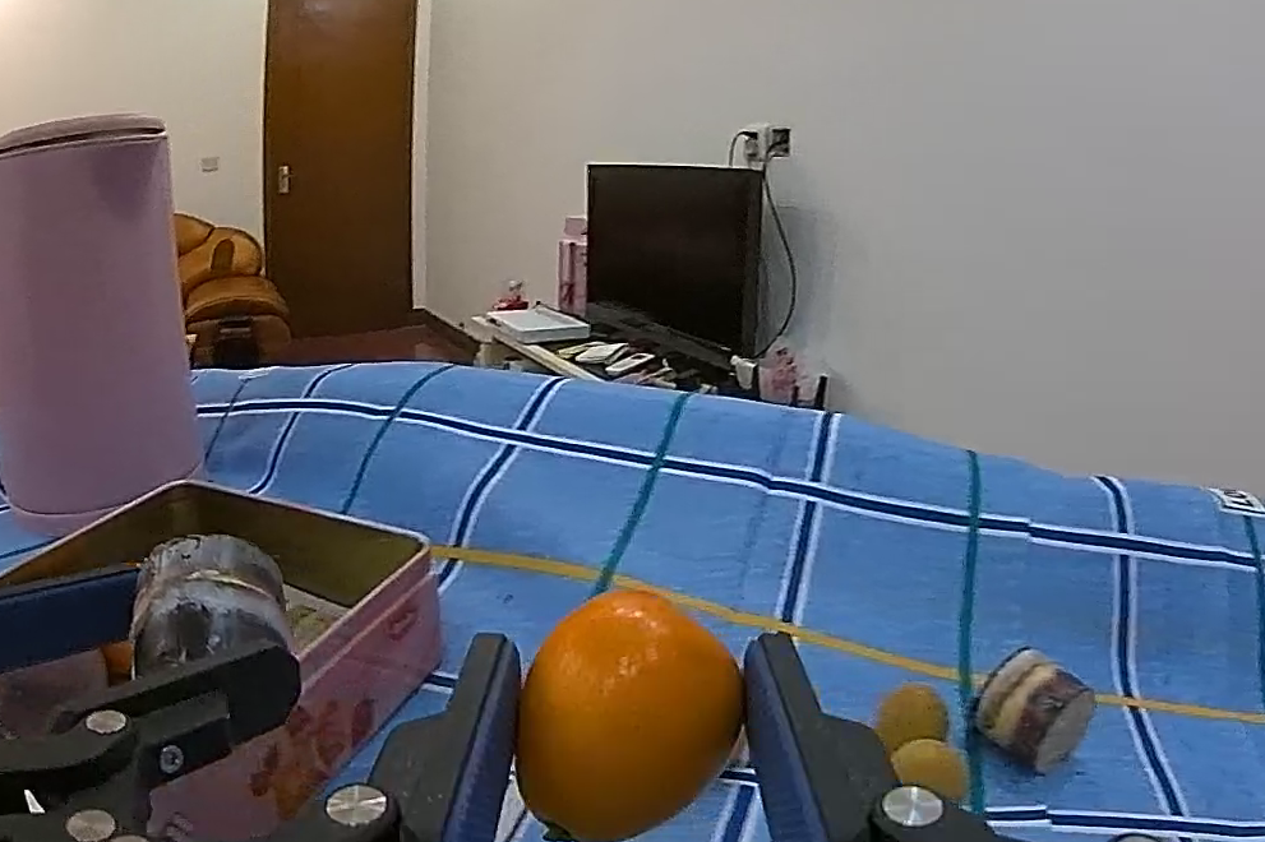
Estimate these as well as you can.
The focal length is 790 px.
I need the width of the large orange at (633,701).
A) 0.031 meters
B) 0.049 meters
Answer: A
